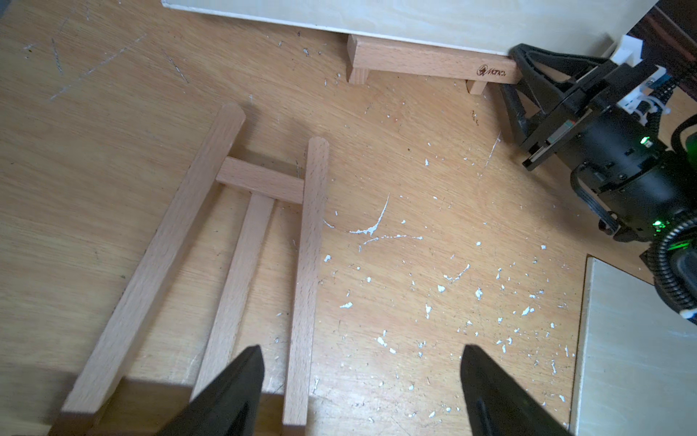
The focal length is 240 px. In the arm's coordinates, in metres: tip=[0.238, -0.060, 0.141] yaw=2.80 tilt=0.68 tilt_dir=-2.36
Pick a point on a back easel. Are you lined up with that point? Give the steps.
Back easel: at (269, 185)
Where the gripper would land if it went straight down: (311, 305)
Error right in the picture: about -0.036 m
Error up in the picture: about 0.089 m
Picture right, in the arm's axes = (cos(yaw), sin(yaw)) = (cos(2.80), sin(2.80)) = (-0.942, 0.335)
Picture up, in the arm's axes = (-sin(yaw), cos(yaw)) = (-0.335, -0.942)
Move = error right * picture right + error up * picture up = -0.036 * (-0.942, 0.335) + 0.089 * (-0.335, -0.942) = (0.004, -0.096) m
New position = tip + move = (0.238, -0.060) + (0.004, -0.096) = (0.242, -0.156) m
Length of the move = sqrt(0.004^2 + (-0.096)^2) = 0.096 m
Lined up (within 0.02 m)? 0.096 >= 0.02, so no
